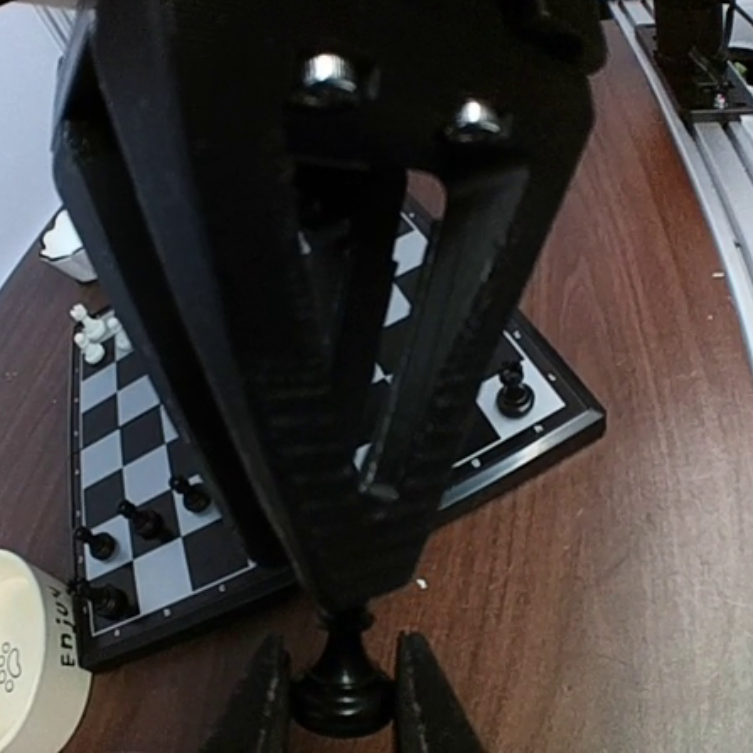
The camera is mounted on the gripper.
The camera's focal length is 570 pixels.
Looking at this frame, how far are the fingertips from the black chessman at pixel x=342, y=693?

10 mm

